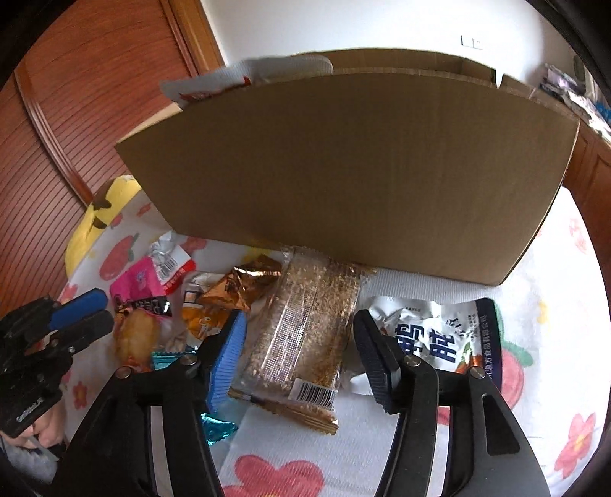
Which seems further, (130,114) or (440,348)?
(130,114)

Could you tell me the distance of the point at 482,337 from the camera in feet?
0.306

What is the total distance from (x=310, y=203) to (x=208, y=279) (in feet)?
0.321

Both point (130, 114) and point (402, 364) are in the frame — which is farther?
point (130, 114)

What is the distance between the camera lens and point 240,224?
17.1cm

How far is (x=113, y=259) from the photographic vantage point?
9.69 inches

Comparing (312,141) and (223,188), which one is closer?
(312,141)

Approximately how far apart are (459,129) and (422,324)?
9.3 centimetres

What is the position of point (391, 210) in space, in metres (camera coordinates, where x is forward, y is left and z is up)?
(0.109, -0.046, 0.021)

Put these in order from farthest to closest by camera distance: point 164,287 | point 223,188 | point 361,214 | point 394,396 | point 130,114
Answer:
point 130,114
point 164,287
point 223,188
point 361,214
point 394,396

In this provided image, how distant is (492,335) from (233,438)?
0.519 ft

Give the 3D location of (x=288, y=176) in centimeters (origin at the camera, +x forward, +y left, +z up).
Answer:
(11.5, 0.5, 3.9)

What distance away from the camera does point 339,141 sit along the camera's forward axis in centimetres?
8.9

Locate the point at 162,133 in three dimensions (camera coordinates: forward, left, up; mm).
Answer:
(113, 84, 74)

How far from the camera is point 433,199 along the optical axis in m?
0.093

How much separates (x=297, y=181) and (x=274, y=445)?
14.4 cm

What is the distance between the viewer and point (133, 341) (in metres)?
0.119

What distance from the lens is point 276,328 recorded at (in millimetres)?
111

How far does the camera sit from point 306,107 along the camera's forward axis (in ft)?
0.262

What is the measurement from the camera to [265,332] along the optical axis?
109mm

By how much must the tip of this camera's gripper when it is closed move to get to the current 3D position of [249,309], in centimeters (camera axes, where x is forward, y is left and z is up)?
(0.4, 3.0, 0.3)

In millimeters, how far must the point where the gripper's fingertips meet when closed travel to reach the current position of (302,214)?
60

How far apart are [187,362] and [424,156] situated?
0.119 meters

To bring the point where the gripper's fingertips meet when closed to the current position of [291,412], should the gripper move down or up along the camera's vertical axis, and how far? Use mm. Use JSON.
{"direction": "down", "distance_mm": 43}

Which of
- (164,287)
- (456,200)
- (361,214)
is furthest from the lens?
(164,287)

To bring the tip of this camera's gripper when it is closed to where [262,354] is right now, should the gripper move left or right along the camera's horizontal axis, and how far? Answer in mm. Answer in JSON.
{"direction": "left", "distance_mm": 19}

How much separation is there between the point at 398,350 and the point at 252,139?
0.112m
